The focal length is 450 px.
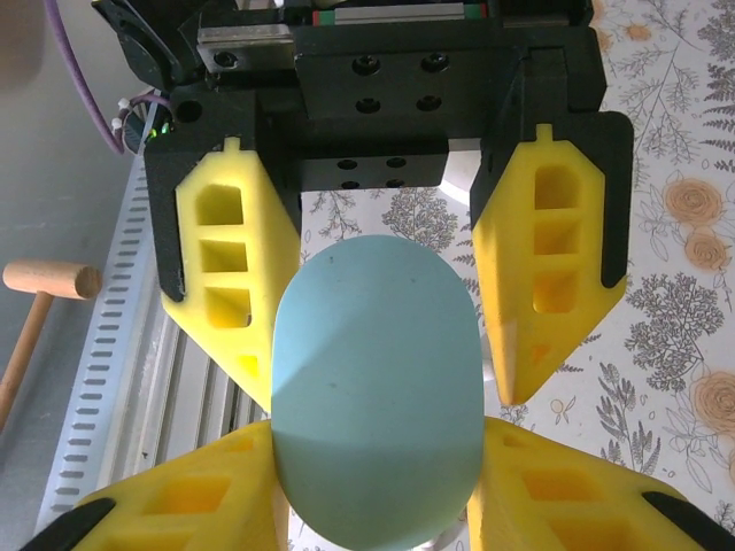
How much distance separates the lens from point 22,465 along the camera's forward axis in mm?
328

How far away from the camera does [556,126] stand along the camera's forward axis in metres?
0.098

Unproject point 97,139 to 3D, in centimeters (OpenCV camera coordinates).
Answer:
(-27.3, -13.5, 44.2)

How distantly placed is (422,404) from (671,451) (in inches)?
10.91

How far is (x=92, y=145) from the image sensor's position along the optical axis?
44.0 centimetres

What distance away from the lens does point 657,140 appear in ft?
1.170

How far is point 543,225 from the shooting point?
0.101 meters

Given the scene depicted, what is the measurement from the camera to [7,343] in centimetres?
36.3

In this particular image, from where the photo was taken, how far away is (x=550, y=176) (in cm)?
10.2

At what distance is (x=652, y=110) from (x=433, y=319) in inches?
15.28

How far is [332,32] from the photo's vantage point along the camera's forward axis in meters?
0.099

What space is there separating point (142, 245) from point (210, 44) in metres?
0.323

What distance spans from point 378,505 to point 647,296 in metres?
0.303

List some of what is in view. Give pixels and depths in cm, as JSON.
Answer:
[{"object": "pale blue case", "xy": [376, 380], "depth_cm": 8.1}]

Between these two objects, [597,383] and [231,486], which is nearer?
[231,486]

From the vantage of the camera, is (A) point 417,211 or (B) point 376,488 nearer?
(B) point 376,488

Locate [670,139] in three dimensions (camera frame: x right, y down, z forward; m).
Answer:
(0.240, -0.109, 0.355)
